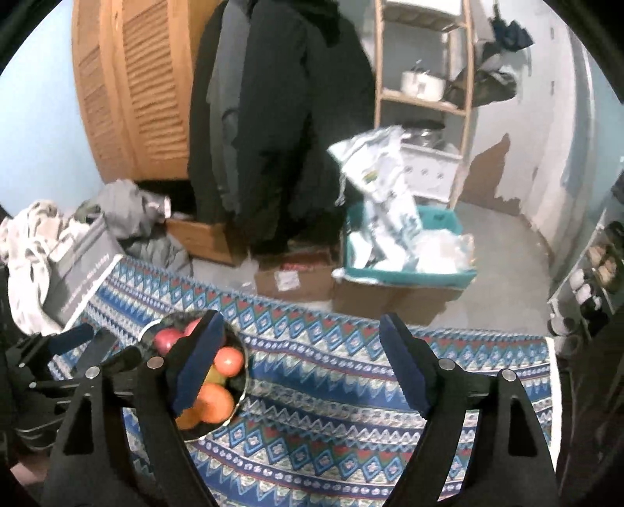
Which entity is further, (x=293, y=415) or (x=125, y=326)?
(x=125, y=326)

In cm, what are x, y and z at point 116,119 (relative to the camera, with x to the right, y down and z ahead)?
(-73.9, -53.2, 63.5)

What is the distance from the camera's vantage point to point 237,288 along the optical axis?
96.4 centimetres

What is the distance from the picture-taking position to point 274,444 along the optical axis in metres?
0.260

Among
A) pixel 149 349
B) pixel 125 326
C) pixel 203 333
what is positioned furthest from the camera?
pixel 125 326

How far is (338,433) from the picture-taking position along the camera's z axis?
11.18 inches

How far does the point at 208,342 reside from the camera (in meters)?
0.095

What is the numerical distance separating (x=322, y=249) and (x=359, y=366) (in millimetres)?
563

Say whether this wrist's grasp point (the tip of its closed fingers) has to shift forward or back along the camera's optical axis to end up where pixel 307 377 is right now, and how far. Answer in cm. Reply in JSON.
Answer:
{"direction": "forward", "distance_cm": 21.3}

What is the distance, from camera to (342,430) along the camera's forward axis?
11.31 inches

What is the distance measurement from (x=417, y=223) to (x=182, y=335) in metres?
0.649

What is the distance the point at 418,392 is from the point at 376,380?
330 millimetres

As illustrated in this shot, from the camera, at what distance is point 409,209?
2.098 ft

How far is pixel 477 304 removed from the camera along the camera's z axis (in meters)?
0.836

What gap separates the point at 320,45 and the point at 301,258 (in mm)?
693

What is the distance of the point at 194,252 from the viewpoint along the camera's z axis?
1029 mm

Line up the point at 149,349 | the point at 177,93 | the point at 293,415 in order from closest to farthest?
the point at 293,415 → the point at 149,349 → the point at 177,93

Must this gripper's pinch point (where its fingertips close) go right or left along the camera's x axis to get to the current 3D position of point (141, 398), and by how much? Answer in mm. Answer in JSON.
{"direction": "left", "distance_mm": 52}

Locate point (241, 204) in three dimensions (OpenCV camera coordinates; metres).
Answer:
(-0.162, -0.128, 0.622)

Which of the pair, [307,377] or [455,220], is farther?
[455,220]

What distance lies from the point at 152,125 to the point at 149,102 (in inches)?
3.58

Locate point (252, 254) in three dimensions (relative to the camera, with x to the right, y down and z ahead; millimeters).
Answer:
(-223, 9, 1067)

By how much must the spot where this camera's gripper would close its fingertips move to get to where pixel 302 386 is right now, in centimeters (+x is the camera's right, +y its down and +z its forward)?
(0.0, 17.1, 20.3)

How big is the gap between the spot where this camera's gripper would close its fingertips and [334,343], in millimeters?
290

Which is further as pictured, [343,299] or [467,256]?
[343,299]

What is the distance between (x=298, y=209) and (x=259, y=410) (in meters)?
0.546

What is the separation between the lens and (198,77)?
1.592ft
